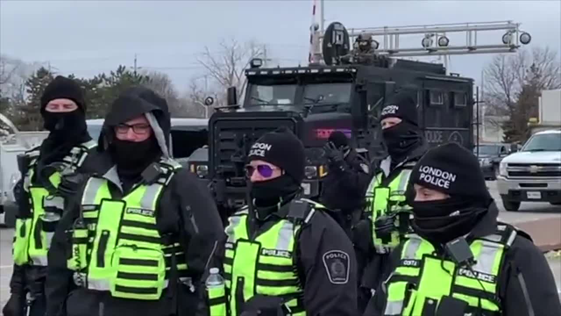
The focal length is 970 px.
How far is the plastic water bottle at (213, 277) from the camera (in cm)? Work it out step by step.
Edge pixels: (214, 267), (214, 287)
Real size ≈ 8.2 cm
Apparent size = 287 - 267 = 20 px
Depth = focal length · real size / apparent size = 970 · 8.2 / 20 = 397.7 cm
